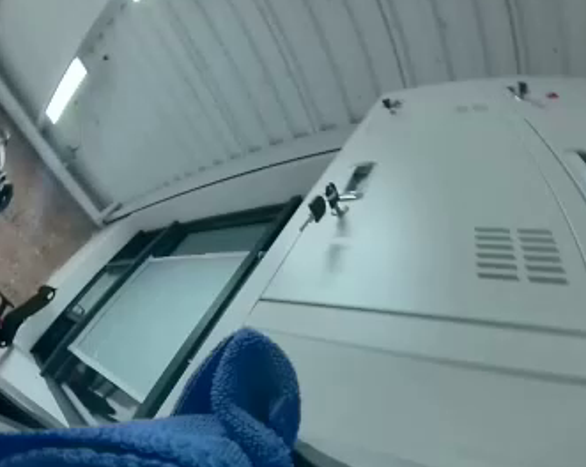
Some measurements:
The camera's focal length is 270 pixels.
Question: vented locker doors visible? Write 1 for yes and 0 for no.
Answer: 1

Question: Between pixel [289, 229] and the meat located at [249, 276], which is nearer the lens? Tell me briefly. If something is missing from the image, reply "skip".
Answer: skip

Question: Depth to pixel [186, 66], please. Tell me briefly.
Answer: Around 225.0 cm.

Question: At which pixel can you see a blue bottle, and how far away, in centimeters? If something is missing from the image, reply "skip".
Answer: skip

